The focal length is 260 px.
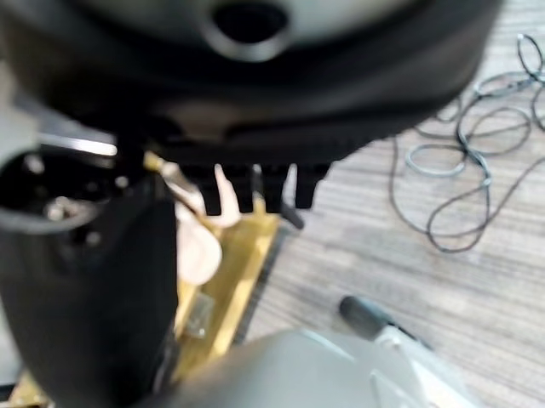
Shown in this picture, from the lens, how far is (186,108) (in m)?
0.051

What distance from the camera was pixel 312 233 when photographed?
0.640 meters

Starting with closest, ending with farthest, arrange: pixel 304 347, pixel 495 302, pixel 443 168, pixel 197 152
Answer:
pixel 197 152, pixel 304 347, pixel 495 302, pixel 443 168

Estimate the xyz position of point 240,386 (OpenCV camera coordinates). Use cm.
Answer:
(-1.2, 6.7, 9.8)

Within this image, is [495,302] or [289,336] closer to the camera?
[289,336]

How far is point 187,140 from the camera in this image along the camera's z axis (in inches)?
2.38

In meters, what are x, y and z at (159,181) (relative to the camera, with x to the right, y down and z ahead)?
(-0.033, -0.009, 0.076)

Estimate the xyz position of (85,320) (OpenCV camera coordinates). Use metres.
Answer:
(-0.048, 0.028, 0.065)

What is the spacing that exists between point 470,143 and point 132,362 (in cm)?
67.6

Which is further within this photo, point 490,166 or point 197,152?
point 490,166

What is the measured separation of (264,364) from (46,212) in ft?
0.326

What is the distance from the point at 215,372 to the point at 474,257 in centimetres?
54.8

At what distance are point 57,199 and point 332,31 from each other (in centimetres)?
8.0

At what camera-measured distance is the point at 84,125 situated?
2.26 inches

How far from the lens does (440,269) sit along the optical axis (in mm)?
498

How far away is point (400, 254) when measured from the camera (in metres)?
0.536

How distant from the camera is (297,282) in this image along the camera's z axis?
61.8 centimetres

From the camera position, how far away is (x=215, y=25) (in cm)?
4.2

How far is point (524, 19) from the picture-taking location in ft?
1.833

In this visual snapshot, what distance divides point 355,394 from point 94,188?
0.504ft

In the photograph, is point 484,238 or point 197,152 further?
point 484,238

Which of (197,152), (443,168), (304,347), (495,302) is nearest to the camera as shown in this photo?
(197,152)

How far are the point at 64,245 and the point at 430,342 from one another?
58.2cm
